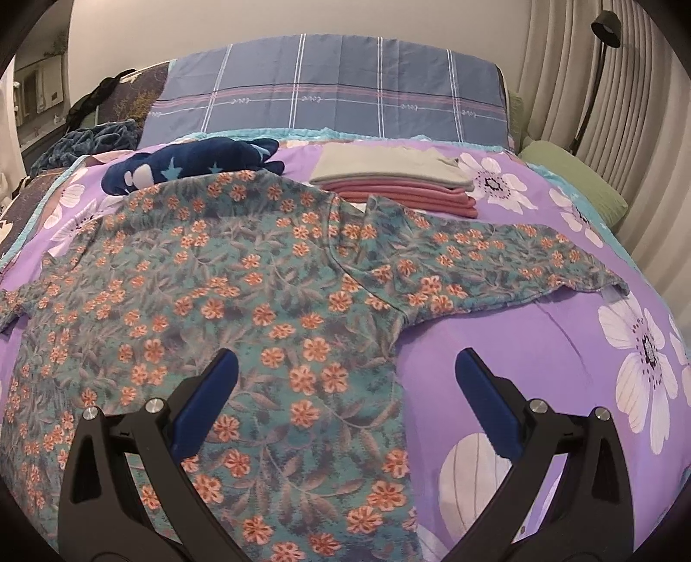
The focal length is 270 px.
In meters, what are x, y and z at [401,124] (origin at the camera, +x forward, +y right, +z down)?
(0.812, 0.197, -0.527)

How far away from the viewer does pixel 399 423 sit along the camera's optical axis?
13.0 cm

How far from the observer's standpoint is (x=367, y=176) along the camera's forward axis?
1.024 ft

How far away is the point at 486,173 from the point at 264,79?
31.23 inches

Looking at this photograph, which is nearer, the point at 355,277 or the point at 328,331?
the point at 328,331

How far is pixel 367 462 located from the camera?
118 millimetres

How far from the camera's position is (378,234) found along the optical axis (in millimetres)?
244

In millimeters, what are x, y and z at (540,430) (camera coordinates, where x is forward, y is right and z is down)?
(50, 55, 44)

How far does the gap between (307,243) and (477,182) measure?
0.447m

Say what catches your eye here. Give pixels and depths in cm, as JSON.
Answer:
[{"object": "floral shirt", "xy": [242, 303], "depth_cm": 20.3}, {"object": "purple bedspread", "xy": [497, 346], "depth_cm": 17.4}]

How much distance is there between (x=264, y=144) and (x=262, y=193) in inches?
9.64

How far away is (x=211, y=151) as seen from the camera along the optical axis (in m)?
0.333

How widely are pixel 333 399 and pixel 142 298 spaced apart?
0.198m

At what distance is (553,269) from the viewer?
0.231 m

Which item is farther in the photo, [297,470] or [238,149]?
[238,149]

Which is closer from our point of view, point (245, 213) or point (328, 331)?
point (328, 331)

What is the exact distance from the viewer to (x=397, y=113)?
0.808 meters

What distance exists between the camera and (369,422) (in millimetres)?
135
